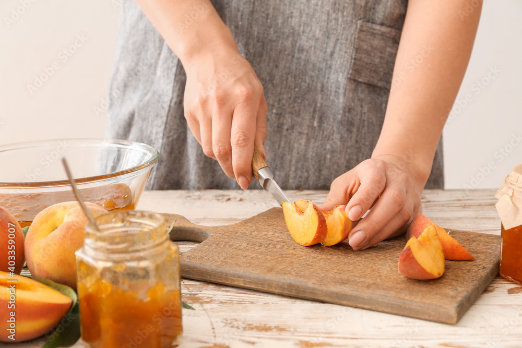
- To grasp the knife, what opening width is needed?
- 20 mm
- What's the as-the-crow-flies distance from the whole peach @ (57, 240) to the knife @ (267, 177)?
- 283 mm
- How long is the peach slice @ (443, 237)?
- 72 mm
- What is the longest dimension of the whole peach @ (57, 240)?
- 72 mm
